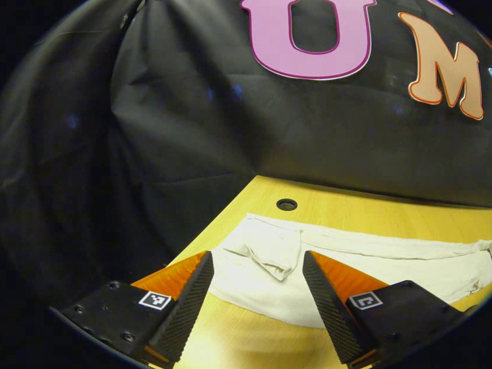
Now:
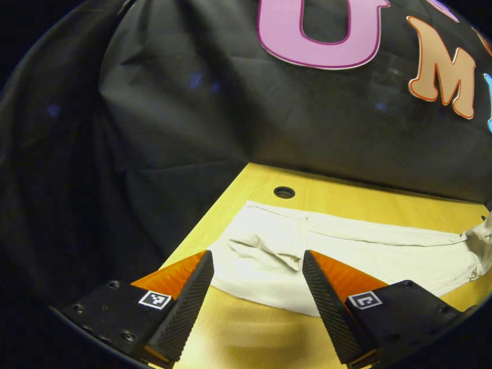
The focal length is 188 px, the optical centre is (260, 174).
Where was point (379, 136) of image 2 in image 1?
[382, 144]
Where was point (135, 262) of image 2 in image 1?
[148, 268]
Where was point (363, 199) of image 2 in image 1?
[368, 210]
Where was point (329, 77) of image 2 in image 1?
[325, 88]
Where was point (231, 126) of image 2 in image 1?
[236, 141]
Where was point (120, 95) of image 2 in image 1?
[131, 114]
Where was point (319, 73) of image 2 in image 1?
[314, 84]
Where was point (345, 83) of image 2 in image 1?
[341, 92]
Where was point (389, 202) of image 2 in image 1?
[395, 213]
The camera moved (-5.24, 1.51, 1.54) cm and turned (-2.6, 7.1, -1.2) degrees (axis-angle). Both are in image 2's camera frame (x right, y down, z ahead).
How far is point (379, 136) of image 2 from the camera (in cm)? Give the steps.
Match in image 1: (382, 144)
Lens distortion: too large to triangulate
Estimated depth ~ 40.8 cm
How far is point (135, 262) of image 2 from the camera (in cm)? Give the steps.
Match in image 1: (148, 268)
Lens distortion: too large to triangulate
Estimated depth ~ 51.0 cm
